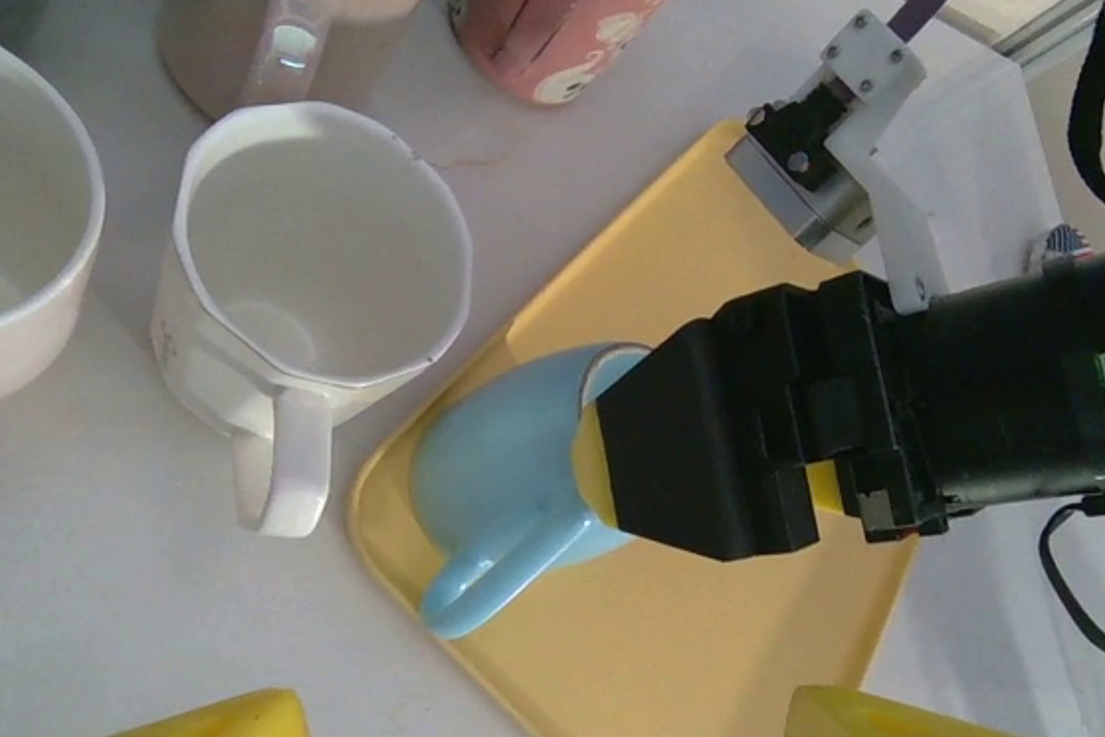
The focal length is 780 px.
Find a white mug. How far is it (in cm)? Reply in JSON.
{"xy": [317, 260], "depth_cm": 27.3}
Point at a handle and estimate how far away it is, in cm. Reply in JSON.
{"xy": [482, 581], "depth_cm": 27.0}
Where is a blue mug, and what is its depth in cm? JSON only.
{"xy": [494, 488], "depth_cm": 28.0}
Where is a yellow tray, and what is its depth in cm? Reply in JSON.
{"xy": [692, 716], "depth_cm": 36.7}
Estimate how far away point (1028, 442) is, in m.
0.177
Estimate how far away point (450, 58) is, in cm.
39.6
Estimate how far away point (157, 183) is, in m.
0.302
